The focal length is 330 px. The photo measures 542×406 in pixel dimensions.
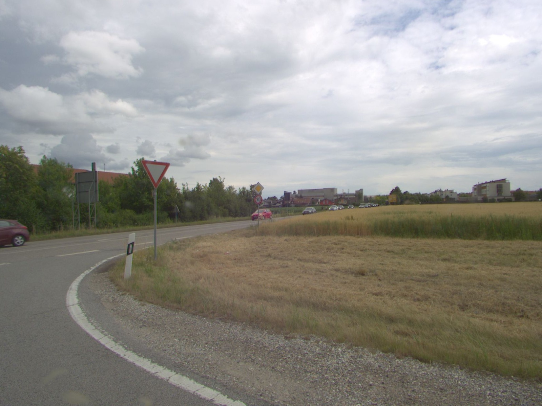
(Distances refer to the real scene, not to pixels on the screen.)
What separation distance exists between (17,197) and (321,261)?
28760mm

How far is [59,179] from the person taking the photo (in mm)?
35192

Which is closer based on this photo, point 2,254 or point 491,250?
point 491,250

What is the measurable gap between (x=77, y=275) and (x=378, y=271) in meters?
6.97

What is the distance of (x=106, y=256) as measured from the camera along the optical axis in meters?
10.5

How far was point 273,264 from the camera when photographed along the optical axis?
917cm

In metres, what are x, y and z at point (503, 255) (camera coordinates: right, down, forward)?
(7.22, 1.56, 10.39)

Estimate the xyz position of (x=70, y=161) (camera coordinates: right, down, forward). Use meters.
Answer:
(-22.96, -4.55, 37.91)

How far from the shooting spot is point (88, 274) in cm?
775

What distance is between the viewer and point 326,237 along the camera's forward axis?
1588cm

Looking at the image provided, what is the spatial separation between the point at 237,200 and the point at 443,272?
5663 centimetres

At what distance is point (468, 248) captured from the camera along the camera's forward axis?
11.9m

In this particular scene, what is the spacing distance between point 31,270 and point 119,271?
112 inches

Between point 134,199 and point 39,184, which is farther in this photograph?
point 134,199

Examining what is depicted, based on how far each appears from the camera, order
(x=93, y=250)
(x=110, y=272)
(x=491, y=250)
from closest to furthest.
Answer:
(x=110, y=272)
(x=491, y=250)
(x=93, y=250)

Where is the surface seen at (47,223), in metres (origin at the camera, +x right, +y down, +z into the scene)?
(-19.65, 1.76, 28.95)

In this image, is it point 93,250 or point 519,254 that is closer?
point 519,254

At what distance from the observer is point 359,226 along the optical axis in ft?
54.9

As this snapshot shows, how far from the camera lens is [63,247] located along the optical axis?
14.2 metres

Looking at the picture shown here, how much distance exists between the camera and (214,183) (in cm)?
5832

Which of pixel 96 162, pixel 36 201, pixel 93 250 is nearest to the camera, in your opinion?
pixel 93 250

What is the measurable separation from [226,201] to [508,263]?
52.6 meters

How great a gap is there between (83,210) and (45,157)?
388 inches
